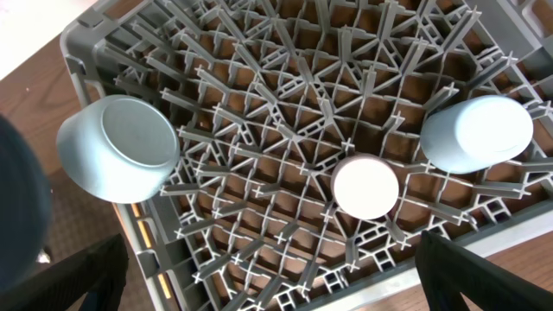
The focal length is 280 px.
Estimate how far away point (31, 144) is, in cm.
51.3
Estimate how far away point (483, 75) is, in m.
0.29
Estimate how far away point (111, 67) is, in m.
0.44
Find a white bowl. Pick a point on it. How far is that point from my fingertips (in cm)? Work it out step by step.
Where the fingertips would meet: pixel (273, 257), depth ~ 9.5 cm
White bowl: pixel (117, 141), depth ~ 26.2 cm
Forward = object depth - fingertip depth = 26.2 - 9.5 = 16.7 cm
Right of the fingertips ~ -14.6 cm
Down from the fingertips ~ -4.7 cm
Distance = sqrt(forward**2 + right**2 + down**2) = sqrt(16.7**2 + (-14.6)**2 + (-4.7)**2) = 22.7 cm
